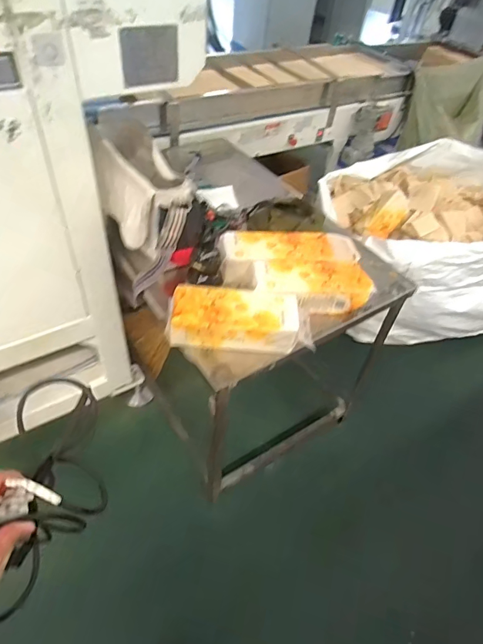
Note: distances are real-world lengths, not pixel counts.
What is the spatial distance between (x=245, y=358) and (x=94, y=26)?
797 mm

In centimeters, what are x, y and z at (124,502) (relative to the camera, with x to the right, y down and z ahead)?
(-49.5, 76.7, 178.2)

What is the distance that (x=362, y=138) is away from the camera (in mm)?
2384

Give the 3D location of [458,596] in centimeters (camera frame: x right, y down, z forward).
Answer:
(68.6, 87.0, 132.9)

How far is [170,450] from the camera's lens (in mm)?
1763

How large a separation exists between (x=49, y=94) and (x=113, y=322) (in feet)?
2.495

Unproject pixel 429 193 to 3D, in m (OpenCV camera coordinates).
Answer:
(1.047, -0.719, 2.339)

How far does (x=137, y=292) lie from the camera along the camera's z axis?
1.192m

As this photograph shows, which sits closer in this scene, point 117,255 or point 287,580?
point 117,255

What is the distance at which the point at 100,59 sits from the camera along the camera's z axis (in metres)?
0.929

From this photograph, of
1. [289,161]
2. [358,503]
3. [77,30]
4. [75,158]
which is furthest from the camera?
[289,161]

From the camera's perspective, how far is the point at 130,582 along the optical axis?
5.646 feet

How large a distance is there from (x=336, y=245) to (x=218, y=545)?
4.345ft

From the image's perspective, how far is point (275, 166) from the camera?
2.465 metres

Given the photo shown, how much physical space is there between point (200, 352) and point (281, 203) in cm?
65.3

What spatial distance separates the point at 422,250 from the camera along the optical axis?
186.2 cm

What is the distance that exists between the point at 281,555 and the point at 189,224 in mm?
1396

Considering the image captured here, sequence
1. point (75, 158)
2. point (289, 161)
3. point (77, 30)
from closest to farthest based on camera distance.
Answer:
point (77, 30) < point (75, 158) < point (289, 161)

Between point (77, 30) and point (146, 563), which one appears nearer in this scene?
point (77, 30)

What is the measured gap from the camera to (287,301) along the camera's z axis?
108.2 centimetres

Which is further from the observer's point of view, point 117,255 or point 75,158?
point 117,255

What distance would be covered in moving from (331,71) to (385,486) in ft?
7.447

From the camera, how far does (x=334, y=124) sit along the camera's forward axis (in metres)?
2.354
